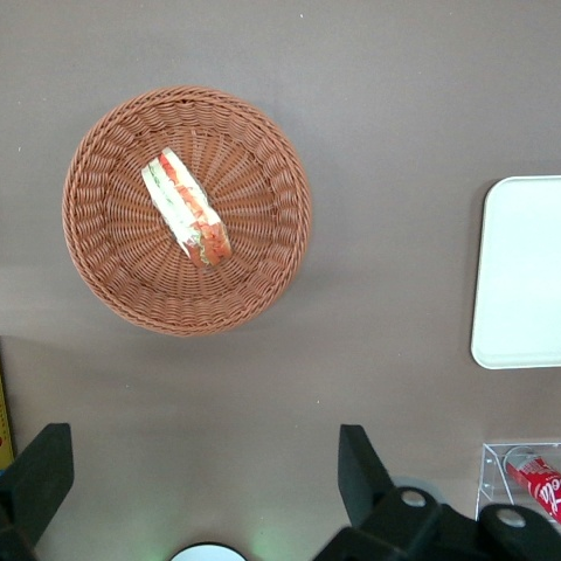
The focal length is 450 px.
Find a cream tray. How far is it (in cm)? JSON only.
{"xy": [549, 275], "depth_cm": 61.9}
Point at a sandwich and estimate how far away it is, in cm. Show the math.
Position in the image: (187, 205)
Endpoints: (164, 222), (206, 196)
Size in the image = √((206 - 164)² + (222 - 196)²) = 49 px
Real size ≈ 5.4 cm
Depth = focal length × real size / size in the image = 450 × 5.4 / 49 = 49.6 cm
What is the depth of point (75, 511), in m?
0.695
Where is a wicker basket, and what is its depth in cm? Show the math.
Position in the image: (104, 281)
Endpoints: (166, 89), (207, 334)
Size in the image = √((207 - 166)² + (334 - 89)²) = 248 px
Real size ≈ 29.1 cm
Depth = focal length × real size / size in the image = 450 × 29.1 / 248 = 52.8 cm
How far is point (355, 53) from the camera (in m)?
0.550
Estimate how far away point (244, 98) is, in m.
0.560
